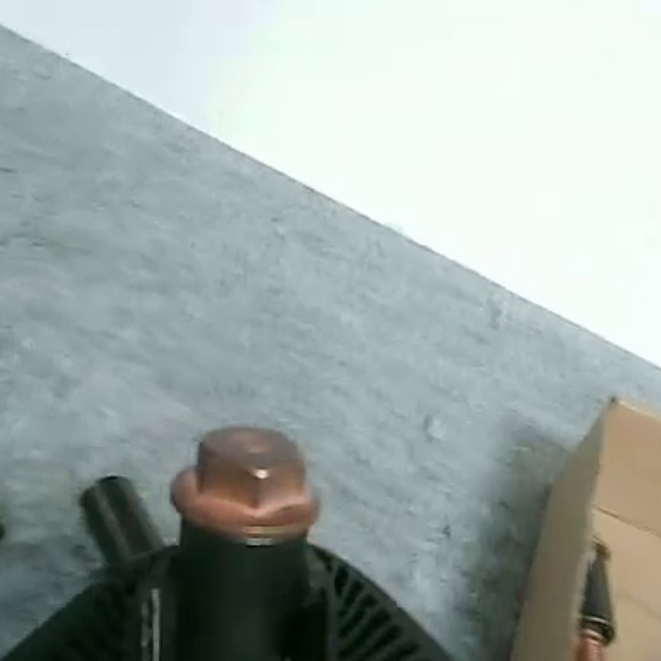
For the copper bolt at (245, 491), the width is 20 mm.
